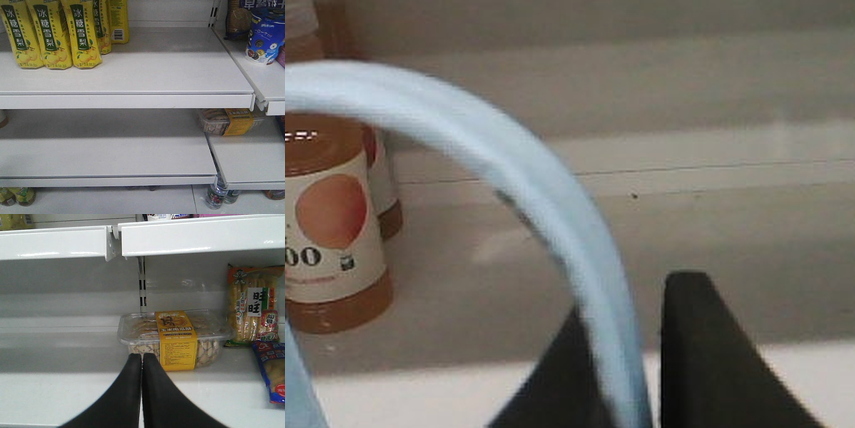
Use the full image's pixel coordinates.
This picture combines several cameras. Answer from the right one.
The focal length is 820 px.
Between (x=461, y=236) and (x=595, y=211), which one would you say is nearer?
(x=595, y=211)

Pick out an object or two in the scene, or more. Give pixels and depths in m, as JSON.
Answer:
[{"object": "juice bottle", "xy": [321, 218], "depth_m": 0.495}]

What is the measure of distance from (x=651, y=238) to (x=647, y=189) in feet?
0.31

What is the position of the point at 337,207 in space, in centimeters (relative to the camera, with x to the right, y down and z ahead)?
(-13.3, -0.4, 49.7)

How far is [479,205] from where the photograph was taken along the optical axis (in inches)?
24.56

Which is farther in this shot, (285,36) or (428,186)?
(428,186)

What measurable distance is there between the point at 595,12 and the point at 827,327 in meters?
0.28

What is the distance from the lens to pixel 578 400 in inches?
3.36

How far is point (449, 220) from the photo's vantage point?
609mm

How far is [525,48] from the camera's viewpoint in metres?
0.62

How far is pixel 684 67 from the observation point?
0.61m

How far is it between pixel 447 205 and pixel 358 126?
0.450ft

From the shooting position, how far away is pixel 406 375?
1.539 ft

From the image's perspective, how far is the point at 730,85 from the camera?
616 mm

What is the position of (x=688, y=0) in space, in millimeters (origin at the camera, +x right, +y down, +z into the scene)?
(86, -155, 589)

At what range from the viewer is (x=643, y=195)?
62.2 cm

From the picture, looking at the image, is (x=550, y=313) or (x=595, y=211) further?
(x=550, y=313)

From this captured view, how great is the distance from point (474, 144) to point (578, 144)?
0.55 m
